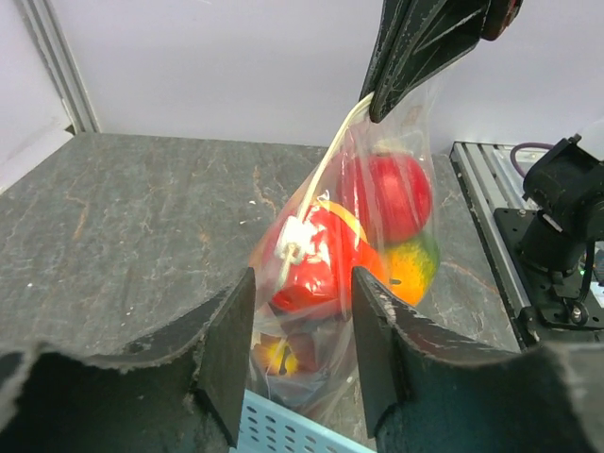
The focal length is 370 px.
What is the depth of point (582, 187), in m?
0.35
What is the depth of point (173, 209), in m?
0.53
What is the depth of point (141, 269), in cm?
44.1
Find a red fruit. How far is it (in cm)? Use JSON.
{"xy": [387, 186], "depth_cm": 23.0}
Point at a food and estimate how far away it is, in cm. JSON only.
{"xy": [411, 261], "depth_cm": 26.0}
